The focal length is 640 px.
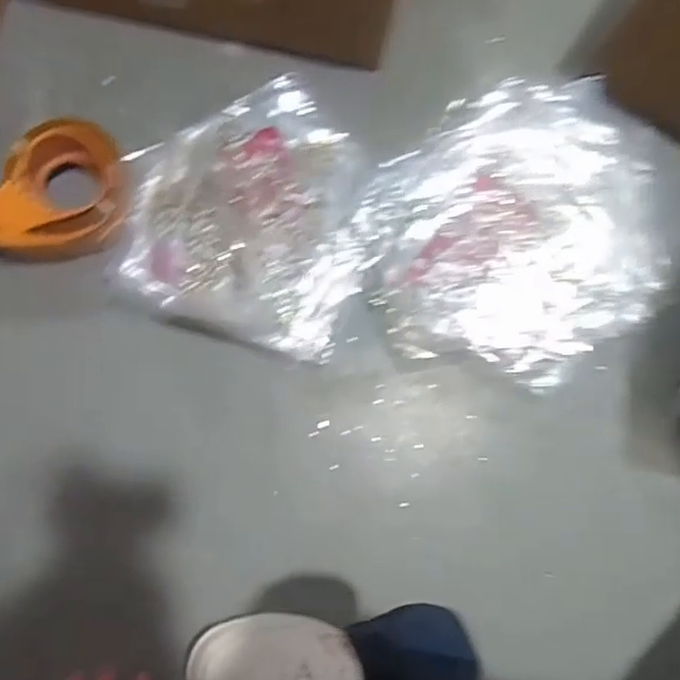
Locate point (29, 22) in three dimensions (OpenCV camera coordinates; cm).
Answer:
(-29.5, -29.9, 58.8)

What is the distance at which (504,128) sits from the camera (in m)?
0.614

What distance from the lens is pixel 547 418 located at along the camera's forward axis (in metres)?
0.639

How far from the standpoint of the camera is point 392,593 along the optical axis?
1.947 ft

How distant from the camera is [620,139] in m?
0.619

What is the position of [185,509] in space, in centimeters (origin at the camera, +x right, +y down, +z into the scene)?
(-14.9, 16.4, 58.8)

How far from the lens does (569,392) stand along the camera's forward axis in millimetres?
636

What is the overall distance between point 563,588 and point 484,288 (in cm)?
29.7

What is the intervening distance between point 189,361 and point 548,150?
1.237ft

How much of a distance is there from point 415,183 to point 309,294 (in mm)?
142

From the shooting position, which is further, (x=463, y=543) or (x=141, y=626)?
(x=463, y=543)

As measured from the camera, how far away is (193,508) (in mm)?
590

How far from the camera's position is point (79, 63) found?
59.9cm

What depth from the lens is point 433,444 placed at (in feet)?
2.013

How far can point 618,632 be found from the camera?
2.023 feet

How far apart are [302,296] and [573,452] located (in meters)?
0.303

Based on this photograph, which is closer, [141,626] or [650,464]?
[141,626]

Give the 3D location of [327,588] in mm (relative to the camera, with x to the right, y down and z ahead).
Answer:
(-14, 225, 565)

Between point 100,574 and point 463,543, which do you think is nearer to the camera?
point 100,574

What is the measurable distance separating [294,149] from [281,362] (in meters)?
0.195

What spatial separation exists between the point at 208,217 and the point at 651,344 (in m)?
0.417
